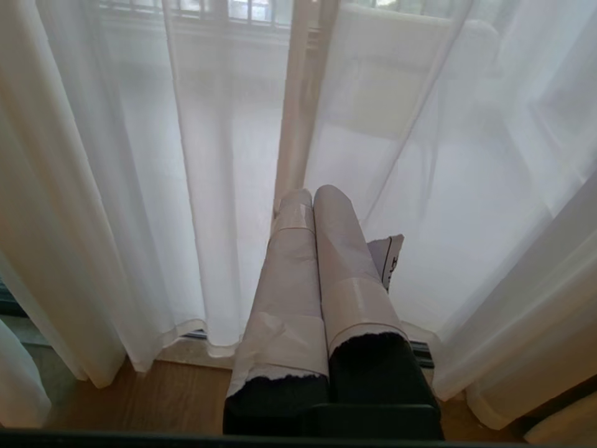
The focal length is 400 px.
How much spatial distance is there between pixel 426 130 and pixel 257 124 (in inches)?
10.27

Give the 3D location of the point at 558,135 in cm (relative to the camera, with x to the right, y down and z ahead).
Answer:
(39.1, -13.3, 61.7)

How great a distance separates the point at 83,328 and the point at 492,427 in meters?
1.007

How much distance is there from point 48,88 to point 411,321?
913 millimetres

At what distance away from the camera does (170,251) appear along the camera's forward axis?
0.770 m

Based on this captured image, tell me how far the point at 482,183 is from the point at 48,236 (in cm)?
72.2

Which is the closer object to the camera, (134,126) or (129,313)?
(134,126)

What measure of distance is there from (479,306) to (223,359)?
0.639m

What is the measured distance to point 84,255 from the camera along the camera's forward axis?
67.1 cm

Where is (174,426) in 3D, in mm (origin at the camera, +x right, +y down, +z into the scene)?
(-308, 502, 974)

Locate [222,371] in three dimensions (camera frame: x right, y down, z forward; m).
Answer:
(-0.206, 0.398, 1.069)

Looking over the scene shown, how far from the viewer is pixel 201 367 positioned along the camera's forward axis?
3.519 ft

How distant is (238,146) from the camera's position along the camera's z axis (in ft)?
1.852

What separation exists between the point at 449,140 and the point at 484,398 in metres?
0.711

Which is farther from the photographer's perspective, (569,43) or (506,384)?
(506,384)

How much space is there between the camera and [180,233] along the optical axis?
736 millimetres

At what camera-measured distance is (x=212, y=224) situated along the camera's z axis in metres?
0.683

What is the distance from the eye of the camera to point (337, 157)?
0.585 meters

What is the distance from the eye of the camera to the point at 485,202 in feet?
2.386

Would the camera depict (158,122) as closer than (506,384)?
Yes

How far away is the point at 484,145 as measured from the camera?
64.4 centimetres
